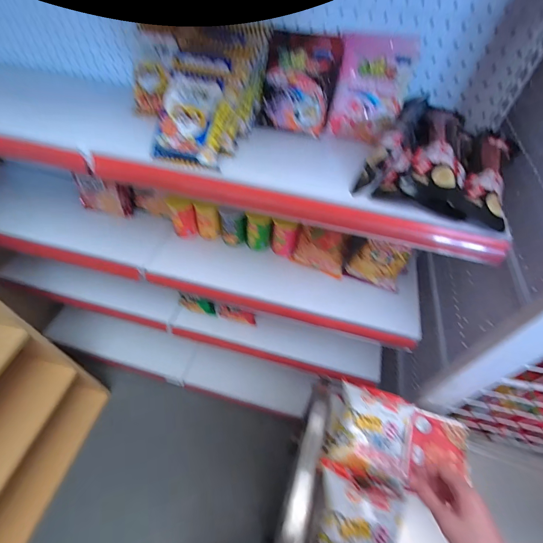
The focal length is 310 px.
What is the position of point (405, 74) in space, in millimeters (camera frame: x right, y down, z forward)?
(238, -351, 547)

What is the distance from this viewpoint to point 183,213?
0.802 m

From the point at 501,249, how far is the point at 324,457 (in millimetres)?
512

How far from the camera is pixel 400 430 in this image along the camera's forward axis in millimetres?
624

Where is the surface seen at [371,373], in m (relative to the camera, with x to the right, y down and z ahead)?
(0.327, 0.333, 1.002)

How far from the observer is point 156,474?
132.1 centimetres

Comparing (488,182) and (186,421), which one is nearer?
(488,182)

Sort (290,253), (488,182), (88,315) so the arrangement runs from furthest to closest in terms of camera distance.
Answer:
1. (88,315)
2. (290,253)
3. (488,182)

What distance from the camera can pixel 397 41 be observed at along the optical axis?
53.6 centimetres

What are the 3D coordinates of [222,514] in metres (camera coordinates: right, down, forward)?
(-0.200, 1.004, 1.269)

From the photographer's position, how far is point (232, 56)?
0.525 m

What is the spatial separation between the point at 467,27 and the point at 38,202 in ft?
3.603

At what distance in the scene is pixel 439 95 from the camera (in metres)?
0.585

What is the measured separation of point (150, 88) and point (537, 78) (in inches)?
30.57

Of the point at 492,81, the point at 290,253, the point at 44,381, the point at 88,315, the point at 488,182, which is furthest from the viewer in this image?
the point at 88,315

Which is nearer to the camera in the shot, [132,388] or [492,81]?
[492,81]

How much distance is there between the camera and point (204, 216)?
813mm

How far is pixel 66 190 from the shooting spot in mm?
913

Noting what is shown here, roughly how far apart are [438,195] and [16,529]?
5.558 ft

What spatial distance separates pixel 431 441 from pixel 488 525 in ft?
0.878

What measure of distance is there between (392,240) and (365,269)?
10.12 inches

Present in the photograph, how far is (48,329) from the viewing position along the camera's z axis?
4.234 ft

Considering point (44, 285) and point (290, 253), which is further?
point (44, 285)
